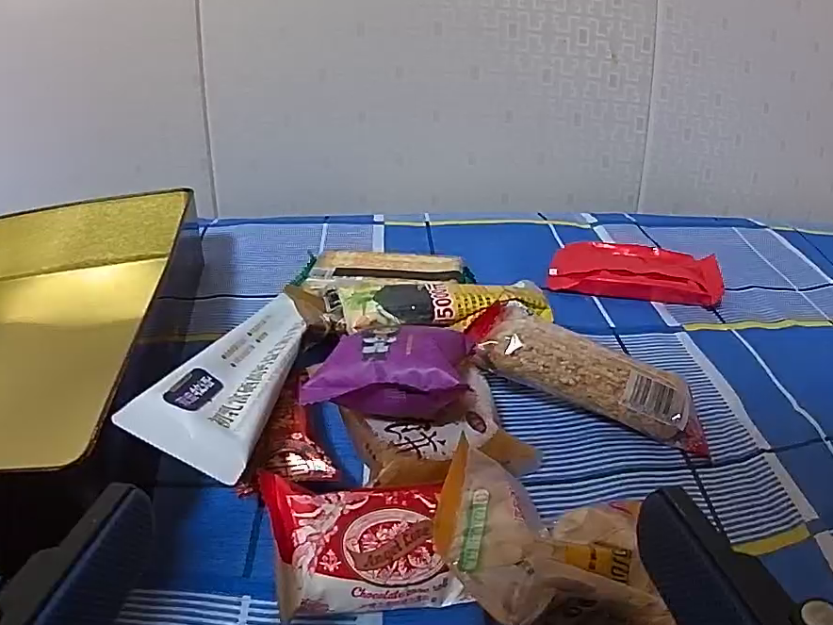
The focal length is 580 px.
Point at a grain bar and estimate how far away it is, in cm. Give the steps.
Position in the image: (597, 382)
Edges: (581, 409), (608, 347)
Span in pixels = √((608 - 581)² + (409 - 347)²) = 68 px
True span ≈ 2.8 cm
Depth = focal length · true span / span in pixels = 580 · 2.8 / 68 = 23.9 cm
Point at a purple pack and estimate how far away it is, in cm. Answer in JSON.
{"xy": [390, 368], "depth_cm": 18.8}
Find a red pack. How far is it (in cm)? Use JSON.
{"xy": [635, 273], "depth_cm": 33.8}
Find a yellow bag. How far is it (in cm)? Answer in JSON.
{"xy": [550, 566], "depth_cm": 13.1}
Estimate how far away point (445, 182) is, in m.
0.496
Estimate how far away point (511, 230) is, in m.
0.429
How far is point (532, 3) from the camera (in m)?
0.420
